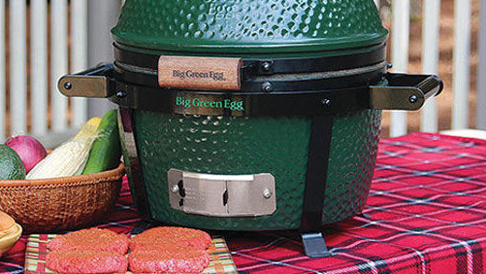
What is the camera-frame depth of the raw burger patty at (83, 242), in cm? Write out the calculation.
Opposite edges: (49, 241), (128, 244)
True size across the line of sight ≈ 10.1 cm
Size in pixels = √((128 - 49)² + (244 - 241)²) = 79 px
Focal length ≈ 1700 px
Distance = focal length × true size / size in pixels = 1700 × 10.1 / 79 = 217.3 cm
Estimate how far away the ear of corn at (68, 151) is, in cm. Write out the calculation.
Opposite edges: (28, 180), (101, 118)
True size across the line of sight ≈ 13.1 cm
Size in pixels = √((101 - 28)² + (180 - 118)²) = 96 px
Distance = focal length × true size / size in pixels = 1700 × 13.1 / 96 = 232.0 cm
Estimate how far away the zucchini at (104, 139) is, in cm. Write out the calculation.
Opposite edges: (114, 109), (91, 173)
True size across the line of sight ≈ 9.5 cm
Size in pixels = √((114 - 91)² + (173 - 109)²) = 68 px
Distance = focal length × true size / size in pixels = 1700 × 9.5 / 68 = 237.5 cm
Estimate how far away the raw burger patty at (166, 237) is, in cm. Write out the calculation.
Opposite edges: (130, 239), (211, 239)
True size across the line of sight ≈ 10.4 cm
Size in pixels = 211 - 130 = 81 px
Distance = focal length × true size / size in pixels = 1700 × 10.4 / 81 = 218.3 cm
